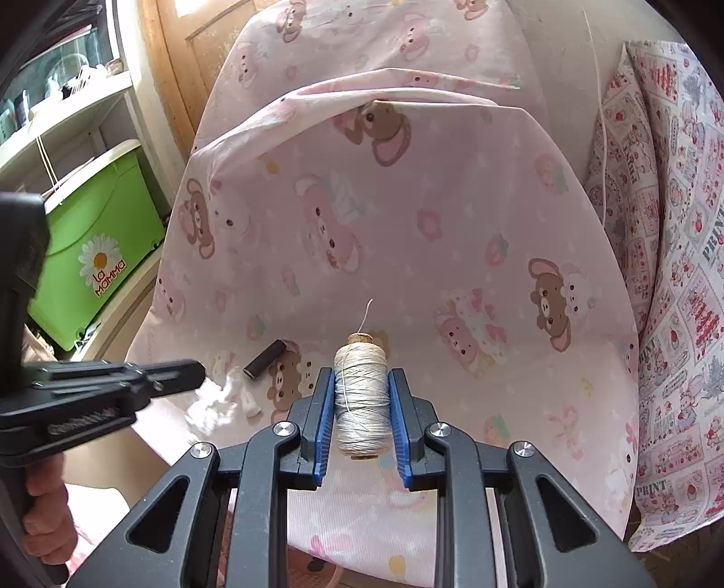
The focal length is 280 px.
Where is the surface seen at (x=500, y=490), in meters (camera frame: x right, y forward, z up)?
(0.042, 0.062, -0.056)

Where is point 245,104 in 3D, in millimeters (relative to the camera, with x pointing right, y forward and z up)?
(-180, 318, 309)

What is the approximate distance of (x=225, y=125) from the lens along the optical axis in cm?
32.1

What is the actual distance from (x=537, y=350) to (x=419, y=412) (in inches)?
7.52

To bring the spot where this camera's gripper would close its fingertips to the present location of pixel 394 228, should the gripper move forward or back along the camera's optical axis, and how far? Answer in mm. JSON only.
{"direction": "forward", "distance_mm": 74}

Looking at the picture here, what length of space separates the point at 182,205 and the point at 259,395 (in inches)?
9.51

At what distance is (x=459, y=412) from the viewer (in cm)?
19.8

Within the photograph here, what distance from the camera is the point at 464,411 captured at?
0.649 feet

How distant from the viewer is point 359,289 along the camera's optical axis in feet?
0.82

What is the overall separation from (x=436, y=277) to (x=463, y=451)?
0.18 m

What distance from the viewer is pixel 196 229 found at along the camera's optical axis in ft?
0.94

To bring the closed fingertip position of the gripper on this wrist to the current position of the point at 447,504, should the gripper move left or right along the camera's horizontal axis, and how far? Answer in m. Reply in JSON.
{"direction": "right", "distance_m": 0.019}

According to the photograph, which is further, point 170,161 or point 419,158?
point 170,161

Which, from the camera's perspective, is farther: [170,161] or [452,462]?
[170,161]

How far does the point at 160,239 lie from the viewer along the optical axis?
21.32 inches

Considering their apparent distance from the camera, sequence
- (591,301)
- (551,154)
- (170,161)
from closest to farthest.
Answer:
(551,154), (591,301), (170,161)

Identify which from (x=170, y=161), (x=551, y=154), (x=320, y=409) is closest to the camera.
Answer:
(x=320, y=409)

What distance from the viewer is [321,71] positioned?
0.29 m

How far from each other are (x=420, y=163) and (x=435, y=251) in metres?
0.07

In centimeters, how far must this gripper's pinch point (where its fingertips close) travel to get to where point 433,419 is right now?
4.9

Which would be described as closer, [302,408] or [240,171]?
[302,408]

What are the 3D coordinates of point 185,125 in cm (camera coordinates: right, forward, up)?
(-48.2, 52.8, 49.3)

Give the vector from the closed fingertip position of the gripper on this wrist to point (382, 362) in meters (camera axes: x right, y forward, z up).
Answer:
(0.008, -0.010, 0.011)

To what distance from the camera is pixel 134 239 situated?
1.527 feet

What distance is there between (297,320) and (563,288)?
0.880 feet

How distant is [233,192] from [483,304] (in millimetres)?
247

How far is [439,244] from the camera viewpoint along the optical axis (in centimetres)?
20.8
